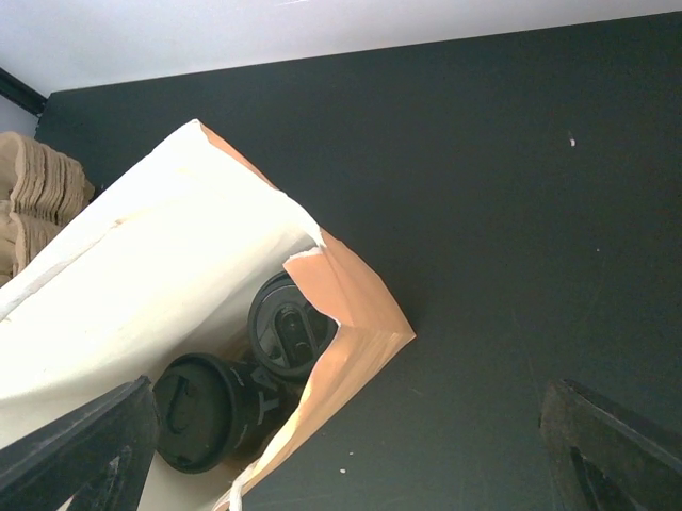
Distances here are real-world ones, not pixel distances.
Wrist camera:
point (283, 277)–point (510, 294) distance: 21.1cm
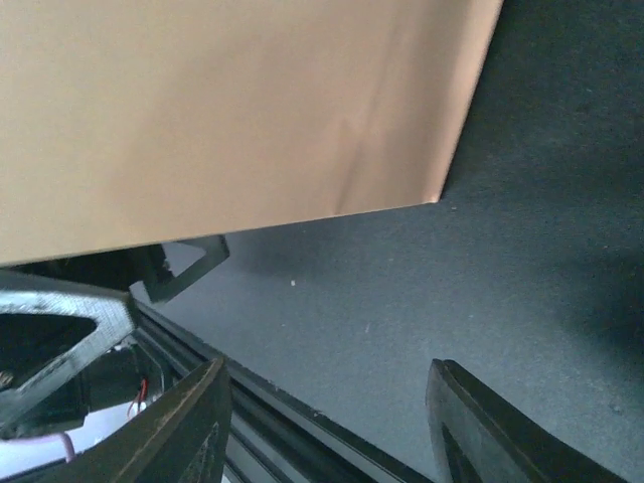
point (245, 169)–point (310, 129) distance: 1.8cm
